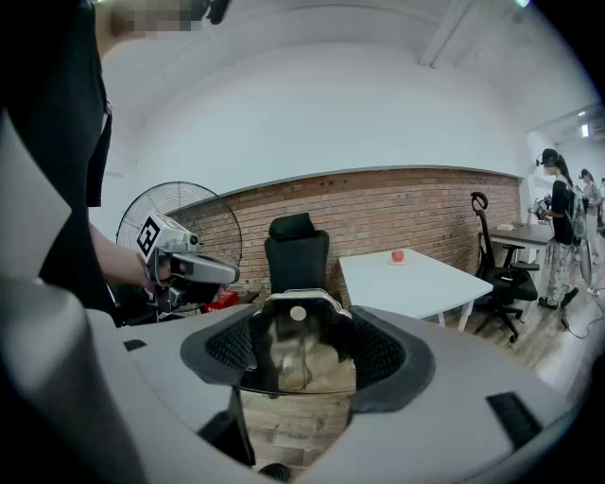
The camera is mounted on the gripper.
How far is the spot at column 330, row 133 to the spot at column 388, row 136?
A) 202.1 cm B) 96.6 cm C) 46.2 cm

C

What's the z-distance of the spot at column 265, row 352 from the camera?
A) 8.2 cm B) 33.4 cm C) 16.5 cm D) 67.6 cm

A

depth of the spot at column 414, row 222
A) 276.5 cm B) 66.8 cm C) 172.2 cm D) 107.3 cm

D

